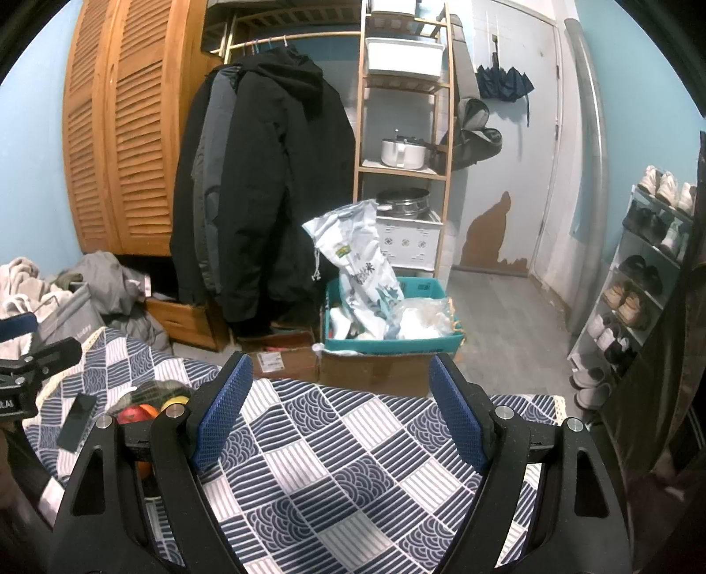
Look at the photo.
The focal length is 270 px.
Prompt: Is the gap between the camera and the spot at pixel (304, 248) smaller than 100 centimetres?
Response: Yes

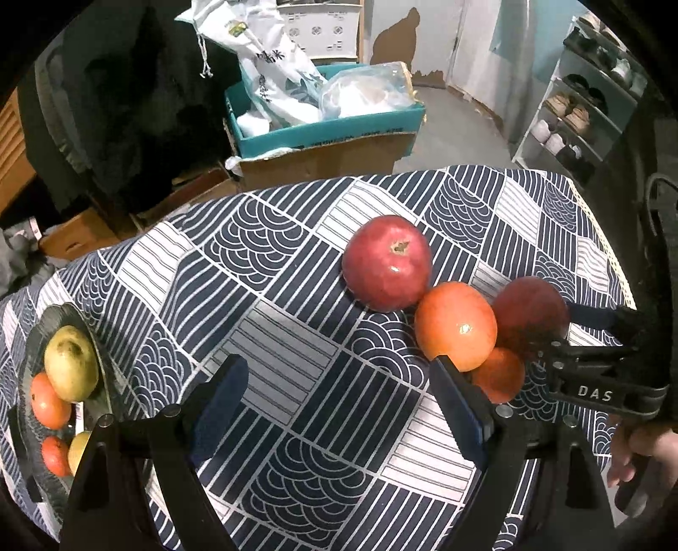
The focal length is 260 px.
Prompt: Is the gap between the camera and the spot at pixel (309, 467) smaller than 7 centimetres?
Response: No

